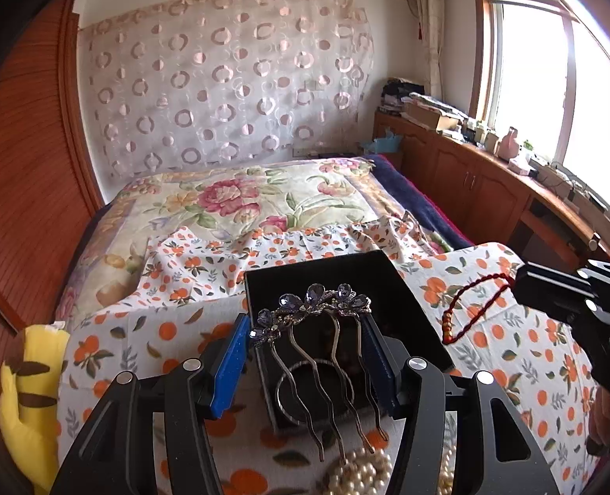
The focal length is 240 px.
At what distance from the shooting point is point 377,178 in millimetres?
1164

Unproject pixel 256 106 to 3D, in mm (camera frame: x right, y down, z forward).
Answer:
(-374, -1101, 1620)

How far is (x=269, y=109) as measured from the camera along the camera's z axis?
5.468 ft

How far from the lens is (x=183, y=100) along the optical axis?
1.392 metres

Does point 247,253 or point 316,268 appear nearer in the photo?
point 316,268

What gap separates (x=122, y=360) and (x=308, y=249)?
0.587 meters

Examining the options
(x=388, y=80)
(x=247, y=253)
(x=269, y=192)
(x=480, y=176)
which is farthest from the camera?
(x=388, y=80)

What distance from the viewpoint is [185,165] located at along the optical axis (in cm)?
172.1

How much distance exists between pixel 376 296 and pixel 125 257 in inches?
29.38

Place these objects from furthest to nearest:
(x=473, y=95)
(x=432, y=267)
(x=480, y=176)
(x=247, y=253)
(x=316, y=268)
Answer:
(x=473, y=95)
(x=480, y=176)
(x=247, y=253)
(x=432, y=267)
(x=316, y=268)

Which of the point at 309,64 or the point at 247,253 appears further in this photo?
the point at 309,64

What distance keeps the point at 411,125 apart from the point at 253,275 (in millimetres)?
1842

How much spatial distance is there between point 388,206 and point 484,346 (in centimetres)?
80.7

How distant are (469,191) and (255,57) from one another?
1735 millimetres

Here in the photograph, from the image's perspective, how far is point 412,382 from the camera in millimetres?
67

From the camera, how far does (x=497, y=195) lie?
39.24 inches

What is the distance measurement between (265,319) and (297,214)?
30.02 inches

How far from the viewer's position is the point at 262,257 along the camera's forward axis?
2.250 ft

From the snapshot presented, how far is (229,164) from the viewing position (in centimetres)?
185.3

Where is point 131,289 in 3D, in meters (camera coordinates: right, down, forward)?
(-0.484, 0.114, 0.541)

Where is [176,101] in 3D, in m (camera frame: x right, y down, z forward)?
(-0.956, -1.108, 1.375)

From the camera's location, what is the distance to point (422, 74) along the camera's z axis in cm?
152.2

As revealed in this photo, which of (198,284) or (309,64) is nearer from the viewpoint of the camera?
(198,284)
